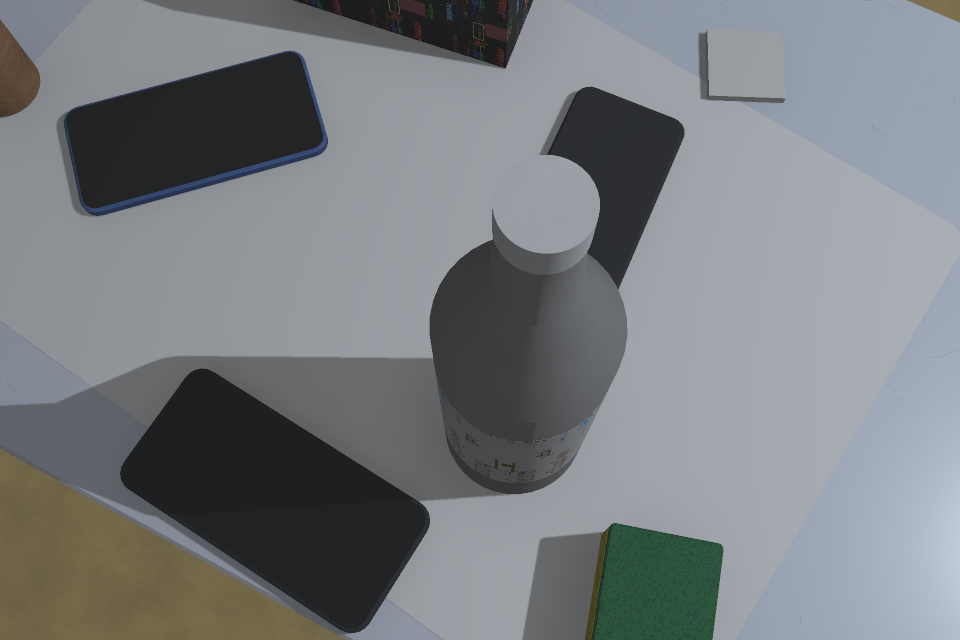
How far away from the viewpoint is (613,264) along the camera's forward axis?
23.55 inches

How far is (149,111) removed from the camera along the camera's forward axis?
62.8 centimetres

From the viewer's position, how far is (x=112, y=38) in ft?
2.140

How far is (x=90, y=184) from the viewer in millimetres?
613

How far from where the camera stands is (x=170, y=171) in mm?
616

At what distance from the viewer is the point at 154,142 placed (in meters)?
0.622

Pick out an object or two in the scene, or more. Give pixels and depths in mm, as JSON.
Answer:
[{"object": "bottle", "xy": [527, 331], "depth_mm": 350}]

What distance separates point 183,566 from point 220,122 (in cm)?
100.5

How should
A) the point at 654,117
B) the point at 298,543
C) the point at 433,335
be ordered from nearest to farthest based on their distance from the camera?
the point at 433,335, the point at 298,543, the point at 654,117

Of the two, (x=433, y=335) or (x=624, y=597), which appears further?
(x=624, y=597)

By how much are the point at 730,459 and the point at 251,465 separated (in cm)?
26.0

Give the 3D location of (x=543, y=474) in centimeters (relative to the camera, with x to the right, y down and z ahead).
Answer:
(3.1, 7.6, 51.7)

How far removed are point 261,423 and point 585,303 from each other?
27.2 centimetres

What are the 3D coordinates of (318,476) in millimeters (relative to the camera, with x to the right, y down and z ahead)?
(-87, 84, 562)

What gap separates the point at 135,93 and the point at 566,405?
0.382 meters

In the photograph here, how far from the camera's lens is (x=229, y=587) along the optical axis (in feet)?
4.814

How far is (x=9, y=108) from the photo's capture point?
2.061ft

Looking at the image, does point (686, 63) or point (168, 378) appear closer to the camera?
point (168, 378)
